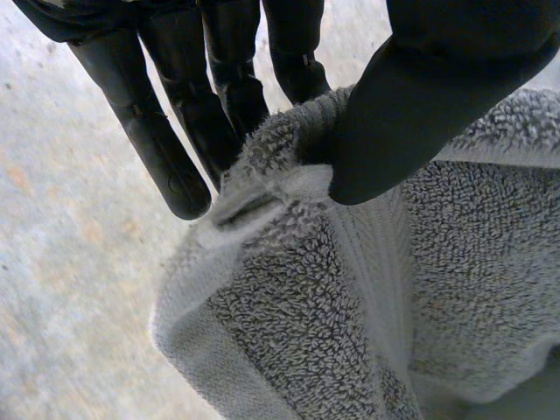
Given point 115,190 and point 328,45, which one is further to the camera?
point 328,45

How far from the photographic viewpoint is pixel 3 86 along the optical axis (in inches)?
23.99

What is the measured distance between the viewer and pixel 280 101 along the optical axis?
70.8 centimetres

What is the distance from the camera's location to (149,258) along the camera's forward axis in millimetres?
609

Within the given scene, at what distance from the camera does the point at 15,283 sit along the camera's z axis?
0.564 meters

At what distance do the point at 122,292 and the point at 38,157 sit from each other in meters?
0.282

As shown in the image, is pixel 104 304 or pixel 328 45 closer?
pixel 104 304

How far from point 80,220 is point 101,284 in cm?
11.9

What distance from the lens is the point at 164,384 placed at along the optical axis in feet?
1.907

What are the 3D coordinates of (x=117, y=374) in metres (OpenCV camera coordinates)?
(-0.274, 0.270, 0.571)

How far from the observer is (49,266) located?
1.893ft

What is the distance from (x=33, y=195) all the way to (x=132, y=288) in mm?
235

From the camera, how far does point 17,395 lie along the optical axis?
54.0cm

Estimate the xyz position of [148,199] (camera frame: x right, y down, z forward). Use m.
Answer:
(-0.242, -0.024, 0.625)

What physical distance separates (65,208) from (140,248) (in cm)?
14.7

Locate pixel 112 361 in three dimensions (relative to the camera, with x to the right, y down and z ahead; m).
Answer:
(-0.283, 0.250, 0.572)

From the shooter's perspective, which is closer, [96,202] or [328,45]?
[96,202]

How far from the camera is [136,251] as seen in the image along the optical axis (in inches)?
23.91

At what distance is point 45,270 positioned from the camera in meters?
0.575

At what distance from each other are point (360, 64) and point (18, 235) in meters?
0.743

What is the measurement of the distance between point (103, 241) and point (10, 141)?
240 millimetres
